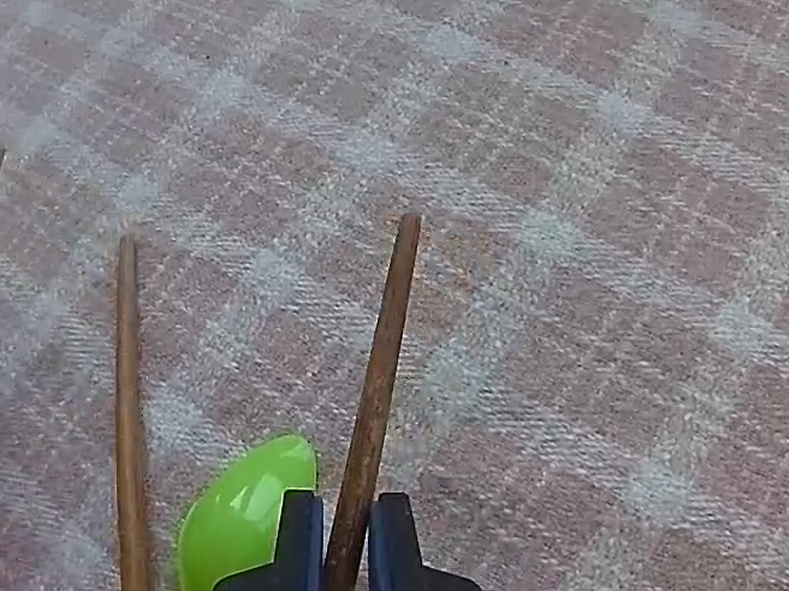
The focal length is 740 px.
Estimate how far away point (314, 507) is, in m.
0.12
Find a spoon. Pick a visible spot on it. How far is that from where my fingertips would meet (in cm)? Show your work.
Where the fingertips would meet: pixel (338, 520), depth ~ 12.9 cm
Spoon: pixel (242, 502), depth ~ 14.3 cm
Forward = object depth - fingertip depth = 14.3 - 12.9 = 1.4 cm
Right of the fingertips ~ -1.9 cm
Down from the fingertips ~ 0.0 cm
Straight-line distance = sqrt(forward**2 + right**2 + down**2) = sqrt(1.4**2 + (-1.9)**2 + 0.0**2) = 2.4 cm
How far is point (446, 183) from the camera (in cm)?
17.0
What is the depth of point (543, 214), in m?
0.16
